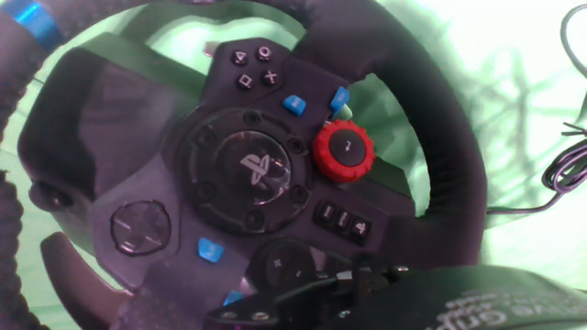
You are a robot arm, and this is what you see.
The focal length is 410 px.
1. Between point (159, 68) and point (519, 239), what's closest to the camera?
point (159, 68)
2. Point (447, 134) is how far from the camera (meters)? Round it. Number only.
0.25
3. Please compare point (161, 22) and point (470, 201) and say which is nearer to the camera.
point (470, 201)
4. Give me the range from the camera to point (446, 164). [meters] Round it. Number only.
0.24
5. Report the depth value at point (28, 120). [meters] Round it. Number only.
0.25
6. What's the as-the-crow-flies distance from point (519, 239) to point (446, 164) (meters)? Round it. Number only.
0.24
